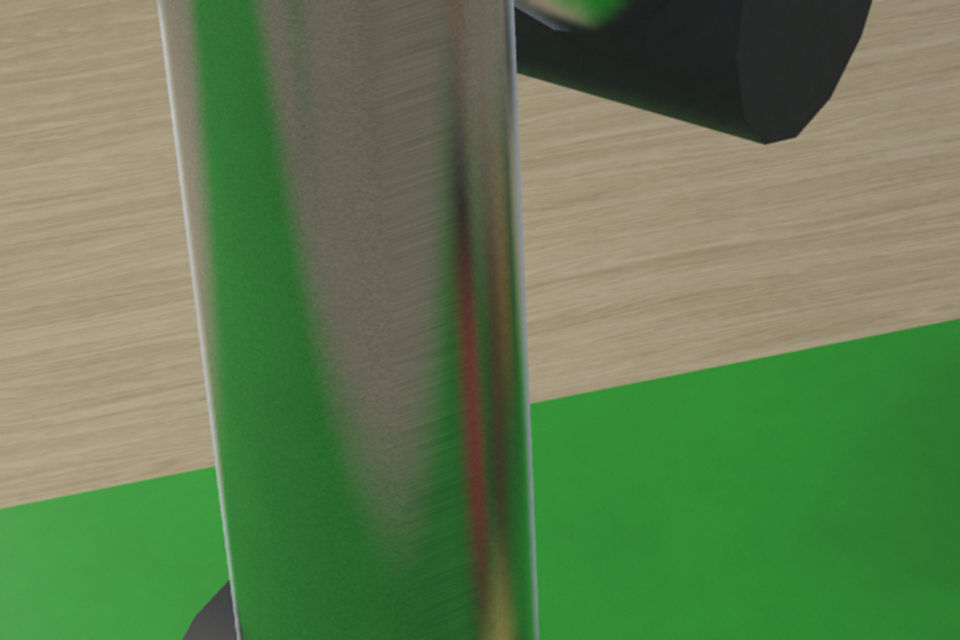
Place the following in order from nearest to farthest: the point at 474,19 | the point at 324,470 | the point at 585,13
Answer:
the point at 474,19, the point at 324,470, the point at 585,13

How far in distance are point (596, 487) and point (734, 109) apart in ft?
0.955

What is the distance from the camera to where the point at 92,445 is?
7.023 feet

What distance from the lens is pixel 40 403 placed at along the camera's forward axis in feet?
7.154

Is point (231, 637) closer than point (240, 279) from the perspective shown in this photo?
No

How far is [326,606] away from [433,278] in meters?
0.104

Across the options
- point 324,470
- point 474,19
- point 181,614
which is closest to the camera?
point 474,19

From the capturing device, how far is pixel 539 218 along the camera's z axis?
7.700 ft

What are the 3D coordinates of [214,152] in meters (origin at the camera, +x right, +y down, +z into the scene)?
(-0.060, -0.038, 0.679)

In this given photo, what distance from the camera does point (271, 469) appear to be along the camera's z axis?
730 millimetres

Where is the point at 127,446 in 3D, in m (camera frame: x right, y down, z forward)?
(-0.249, 0.090, 2.139)

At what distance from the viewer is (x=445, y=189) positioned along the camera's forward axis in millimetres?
680

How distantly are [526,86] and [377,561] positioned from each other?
177.7 centimetres

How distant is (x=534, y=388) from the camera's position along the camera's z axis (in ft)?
7.145

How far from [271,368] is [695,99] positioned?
18.9 cm

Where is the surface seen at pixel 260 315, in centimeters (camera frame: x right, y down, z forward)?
(-5.1, -0.1, 70.0)

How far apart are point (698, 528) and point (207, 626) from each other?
0.297 metres

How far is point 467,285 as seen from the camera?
0.701 meters

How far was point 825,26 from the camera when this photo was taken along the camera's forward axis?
34.51 inches

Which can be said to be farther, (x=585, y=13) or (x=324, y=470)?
(x=585, y=13)

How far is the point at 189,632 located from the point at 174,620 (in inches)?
8.86

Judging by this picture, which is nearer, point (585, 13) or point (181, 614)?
point (585, 13)

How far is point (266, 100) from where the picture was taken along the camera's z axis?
660mm
